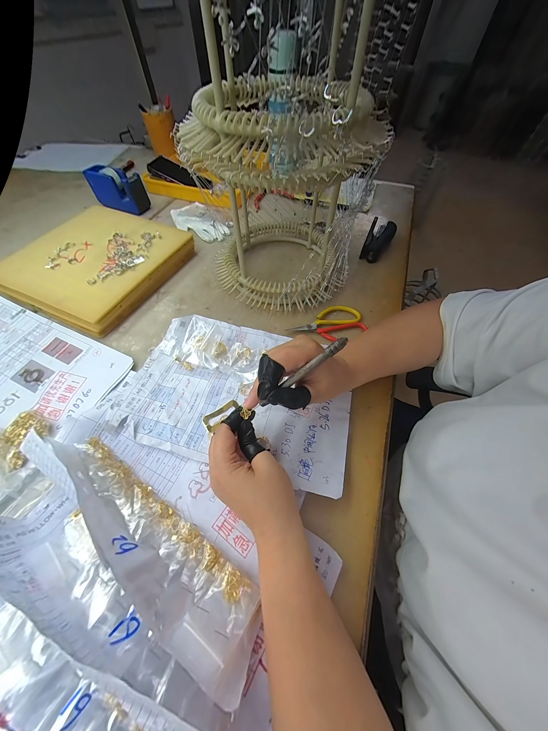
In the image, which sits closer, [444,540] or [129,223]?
[444,540]

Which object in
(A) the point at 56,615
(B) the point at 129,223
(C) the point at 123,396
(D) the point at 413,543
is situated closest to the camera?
(A) the point at 56,615

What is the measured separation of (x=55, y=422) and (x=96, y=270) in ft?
0.829

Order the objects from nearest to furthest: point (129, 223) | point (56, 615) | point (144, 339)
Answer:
1. point (56, 615)
2. point (144, 339)
3. point (129, 223)

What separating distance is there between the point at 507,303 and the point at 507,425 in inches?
5.38

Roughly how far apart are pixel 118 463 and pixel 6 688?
6.19 inches

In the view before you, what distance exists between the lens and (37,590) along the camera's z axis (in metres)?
0.188

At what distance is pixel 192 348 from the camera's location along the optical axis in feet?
1.105

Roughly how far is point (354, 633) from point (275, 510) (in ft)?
0.437

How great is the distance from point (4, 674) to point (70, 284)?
0.435 meters

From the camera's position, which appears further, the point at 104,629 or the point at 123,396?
the point at 123,396

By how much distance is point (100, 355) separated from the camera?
349mm

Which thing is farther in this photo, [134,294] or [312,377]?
[134,294]

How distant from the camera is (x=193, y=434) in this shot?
11.42 inches

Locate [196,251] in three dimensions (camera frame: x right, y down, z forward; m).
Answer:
(-0.164, -0.241, 0.497)

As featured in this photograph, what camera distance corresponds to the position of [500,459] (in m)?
0.196

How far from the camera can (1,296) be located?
399 mm

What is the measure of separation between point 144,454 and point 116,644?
0.497 ft

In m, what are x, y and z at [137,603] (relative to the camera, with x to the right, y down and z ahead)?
(-0.104, 0.182, 0.180)

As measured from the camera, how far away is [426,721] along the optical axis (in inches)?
6.54

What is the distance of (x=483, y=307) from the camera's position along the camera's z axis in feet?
0.889

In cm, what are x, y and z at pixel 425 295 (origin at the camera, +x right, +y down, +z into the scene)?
(66.3, -30.7, 102.7)

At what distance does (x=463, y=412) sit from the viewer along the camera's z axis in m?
0.243
